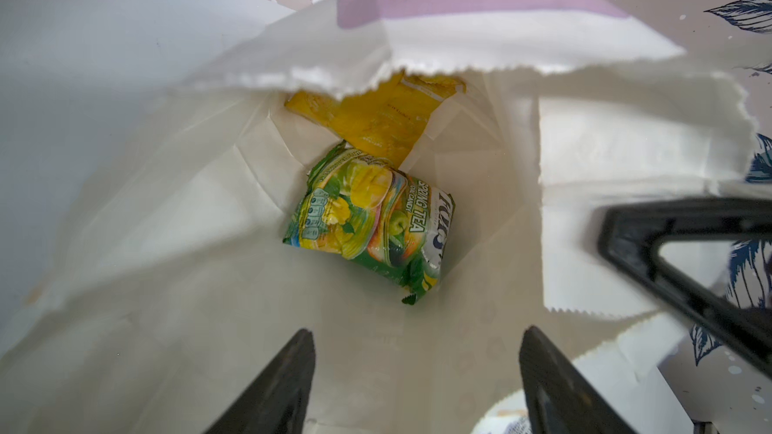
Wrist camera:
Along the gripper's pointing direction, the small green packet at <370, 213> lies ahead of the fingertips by 0.13 metres.
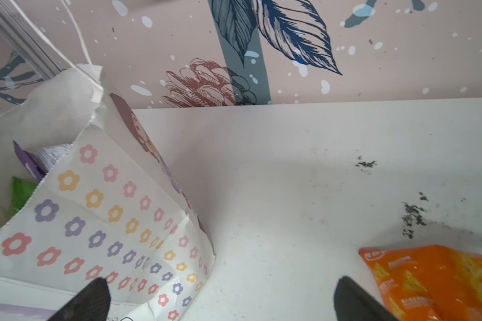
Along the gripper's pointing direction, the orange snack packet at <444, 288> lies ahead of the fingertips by 0.07 metres.
